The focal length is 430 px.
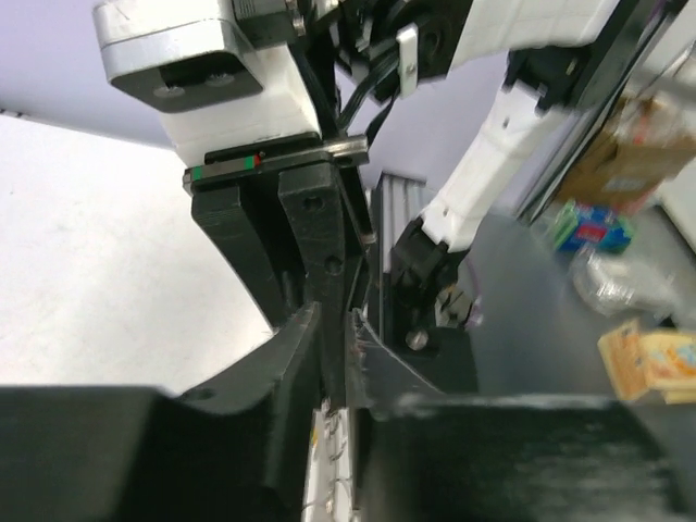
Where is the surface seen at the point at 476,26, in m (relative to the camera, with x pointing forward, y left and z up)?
(0.277, -0.086, 0.157)

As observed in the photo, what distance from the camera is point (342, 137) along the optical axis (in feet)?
0.572

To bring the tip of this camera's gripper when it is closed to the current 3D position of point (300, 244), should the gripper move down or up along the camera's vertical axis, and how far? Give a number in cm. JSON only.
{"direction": "up", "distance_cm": 2.6}

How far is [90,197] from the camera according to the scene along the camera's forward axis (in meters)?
0.661

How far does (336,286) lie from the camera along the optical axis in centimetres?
18.7

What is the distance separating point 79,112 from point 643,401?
3.447 ft

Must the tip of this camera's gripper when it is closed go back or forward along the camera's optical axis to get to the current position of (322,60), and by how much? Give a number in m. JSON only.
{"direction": "forward", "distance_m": 0.067}

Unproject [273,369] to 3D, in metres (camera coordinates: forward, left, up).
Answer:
(0.090, 0.015, -0.022)

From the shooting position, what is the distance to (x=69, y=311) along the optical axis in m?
0.529

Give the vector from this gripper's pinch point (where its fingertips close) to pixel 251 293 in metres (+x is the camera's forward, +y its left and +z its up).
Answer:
(0.045, 0.038, 0.005)

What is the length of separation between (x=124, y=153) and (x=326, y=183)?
71.6 centimetres

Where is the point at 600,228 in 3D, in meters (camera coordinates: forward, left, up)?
(0.767, -0.462, 0.067)

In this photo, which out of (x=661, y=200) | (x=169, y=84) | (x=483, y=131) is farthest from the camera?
(x=661, y=200)

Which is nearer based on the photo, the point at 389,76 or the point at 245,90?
the point at 245,90

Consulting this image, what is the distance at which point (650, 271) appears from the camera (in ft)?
2.435

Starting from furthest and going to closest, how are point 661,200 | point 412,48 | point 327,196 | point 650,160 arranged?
point 661,200 > point 650,160 > point 412,48 > point 327,196

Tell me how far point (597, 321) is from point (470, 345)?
0.261 meters

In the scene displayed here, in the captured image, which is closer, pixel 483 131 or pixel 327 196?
pixel 327 196

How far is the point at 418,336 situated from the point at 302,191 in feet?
1.572

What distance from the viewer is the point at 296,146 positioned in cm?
17.1

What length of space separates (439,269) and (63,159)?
636 mm

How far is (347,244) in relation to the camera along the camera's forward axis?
0.197 m

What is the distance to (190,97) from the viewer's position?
0.466 ft

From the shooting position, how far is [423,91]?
2.389 ft

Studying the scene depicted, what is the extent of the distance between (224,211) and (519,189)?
0.786 meters

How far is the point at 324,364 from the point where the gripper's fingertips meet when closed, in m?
0.058

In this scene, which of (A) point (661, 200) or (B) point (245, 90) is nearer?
(B) point (245, 90)
